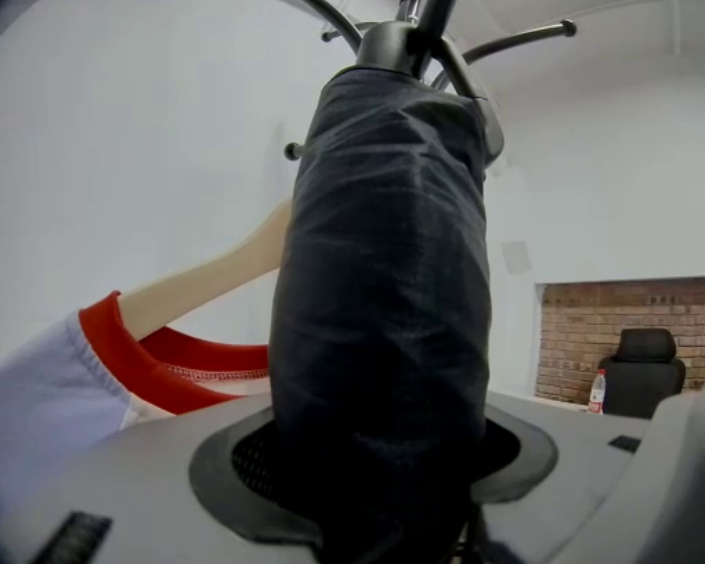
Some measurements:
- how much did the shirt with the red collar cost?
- can't tell from the photo
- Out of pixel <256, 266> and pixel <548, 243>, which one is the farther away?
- Pixel <548, 243>
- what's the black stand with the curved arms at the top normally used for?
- hanging coats and clothes
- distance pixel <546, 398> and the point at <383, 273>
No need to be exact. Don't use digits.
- One thousand six hundred forty-four millimetres
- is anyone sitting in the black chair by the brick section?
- No, the chair is empty.
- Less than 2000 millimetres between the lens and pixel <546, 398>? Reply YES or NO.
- YES
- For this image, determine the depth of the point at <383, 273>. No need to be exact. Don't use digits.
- Sixty millimetres
